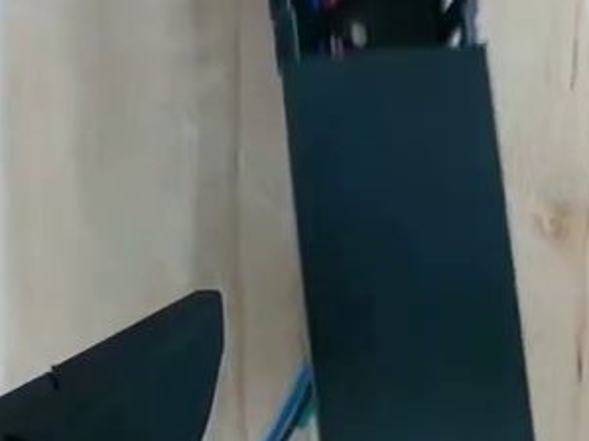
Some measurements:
[INFO] shallower of the surface at (x=22, y=46) and the surface at (x=371, y=115): surface at (x=371, y=115)
[INFO] line length the surface at (x=22, y=46) to the surface at (x=44, y=282) (millimeters): 70
[INFO] distance from camera to the surface at (x=44, y=282) (millimeters): 194
